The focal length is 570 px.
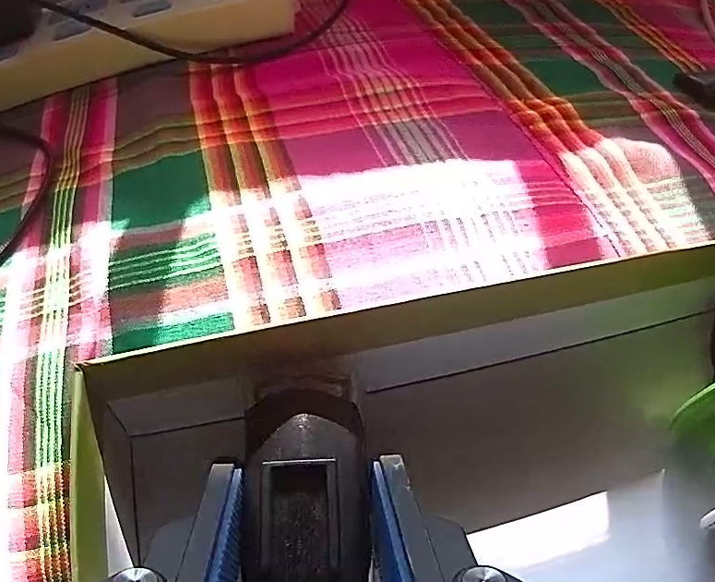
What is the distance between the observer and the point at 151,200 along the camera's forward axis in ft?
0.626

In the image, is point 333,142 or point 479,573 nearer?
point 479,573

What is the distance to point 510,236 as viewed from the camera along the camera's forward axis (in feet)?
0.590

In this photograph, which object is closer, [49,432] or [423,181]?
[49,432]

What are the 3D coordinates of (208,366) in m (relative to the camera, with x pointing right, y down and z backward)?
(-0.031, 0.016, -0.117)

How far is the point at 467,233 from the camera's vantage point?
180 mm

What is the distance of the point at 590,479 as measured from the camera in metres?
0.128

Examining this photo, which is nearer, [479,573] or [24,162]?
[479,573]

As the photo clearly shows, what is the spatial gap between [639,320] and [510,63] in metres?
0.164

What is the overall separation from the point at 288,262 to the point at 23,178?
12.9 cm

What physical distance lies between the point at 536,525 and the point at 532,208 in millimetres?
109

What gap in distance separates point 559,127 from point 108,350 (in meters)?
0.194

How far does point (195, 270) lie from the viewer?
0.169 metres

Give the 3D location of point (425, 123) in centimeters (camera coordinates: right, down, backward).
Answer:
(2.8, -6.8, -22.3)

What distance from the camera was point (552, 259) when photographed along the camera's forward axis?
0.572 feet

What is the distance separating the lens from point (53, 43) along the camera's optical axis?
0.770 ft

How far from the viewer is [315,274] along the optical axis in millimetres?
168
